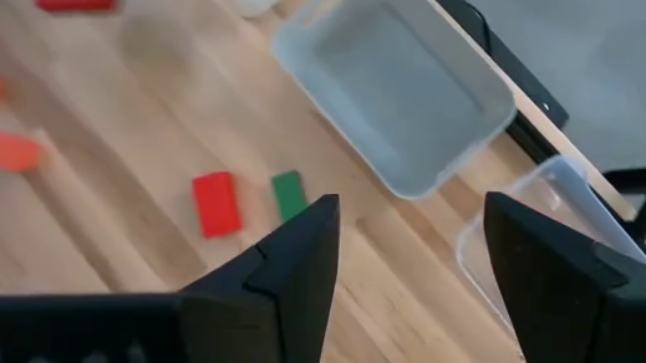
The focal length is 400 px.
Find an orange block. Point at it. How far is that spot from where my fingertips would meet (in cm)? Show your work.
Where the fingertips would meet: pixel (418, 208), depth ≈ 10.9 cm
Orange block: pixel (10, 152), depth ≈ 39.0 cm
Forward = object depth - fingertip depth = 39.0 - 10.9 = 28.1 cm
Right of the fingertips ≈ -37.2 cm
Down from the fingertips ≈ -0.7 cm
Straight-line distance = √(forward² + right² + down²) = √(28.1² + (-37.2)² + (-0.7)²) = 46.6 cm
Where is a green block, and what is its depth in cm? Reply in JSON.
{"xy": [289, 190], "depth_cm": 40.2}
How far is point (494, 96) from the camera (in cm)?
38.2
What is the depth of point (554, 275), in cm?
7.1
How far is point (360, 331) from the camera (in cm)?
40.7
